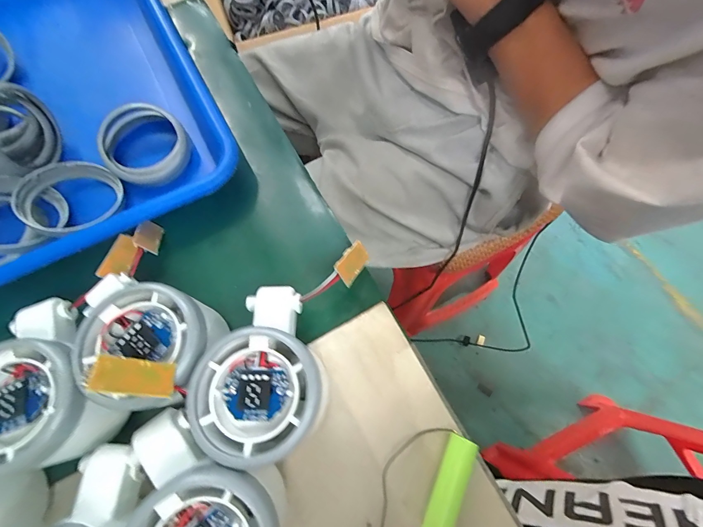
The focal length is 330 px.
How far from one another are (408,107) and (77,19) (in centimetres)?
34.6

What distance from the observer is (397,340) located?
7.88 inches

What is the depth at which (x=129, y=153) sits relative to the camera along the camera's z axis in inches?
10.20

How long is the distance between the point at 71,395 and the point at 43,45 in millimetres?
343

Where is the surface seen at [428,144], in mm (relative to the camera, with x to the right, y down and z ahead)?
(91, -139, 387)

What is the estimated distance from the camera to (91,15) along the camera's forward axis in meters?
0.321

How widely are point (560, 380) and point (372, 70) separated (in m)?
0.905

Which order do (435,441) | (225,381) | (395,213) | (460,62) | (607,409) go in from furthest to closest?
1. (607,409)
2. (395,213)
3. (460,62)
4. (435,441)
5. (225,381)

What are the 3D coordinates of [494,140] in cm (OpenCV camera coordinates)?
(15.0, -12.9, 34.7)

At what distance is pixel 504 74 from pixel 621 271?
0.958 meters

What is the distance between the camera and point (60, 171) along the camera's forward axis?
9.45 inches

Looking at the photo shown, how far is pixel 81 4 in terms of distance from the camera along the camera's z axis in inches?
12.73

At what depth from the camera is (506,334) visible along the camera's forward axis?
908mm

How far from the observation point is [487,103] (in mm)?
341

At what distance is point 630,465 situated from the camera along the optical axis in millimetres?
769

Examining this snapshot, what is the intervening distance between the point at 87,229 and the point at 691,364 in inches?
52.49

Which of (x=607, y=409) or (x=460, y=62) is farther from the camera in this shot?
(x=607, y=409)

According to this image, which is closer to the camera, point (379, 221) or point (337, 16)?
point (379, 221)

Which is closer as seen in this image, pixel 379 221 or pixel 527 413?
pixel 379 221

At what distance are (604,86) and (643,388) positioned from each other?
0.947 meters

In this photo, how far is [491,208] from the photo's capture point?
0.376 meters

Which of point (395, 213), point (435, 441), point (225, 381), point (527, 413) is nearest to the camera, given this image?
point (225, 381)

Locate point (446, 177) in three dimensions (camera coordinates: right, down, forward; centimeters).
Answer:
(11.2, -10.1, 39.1)
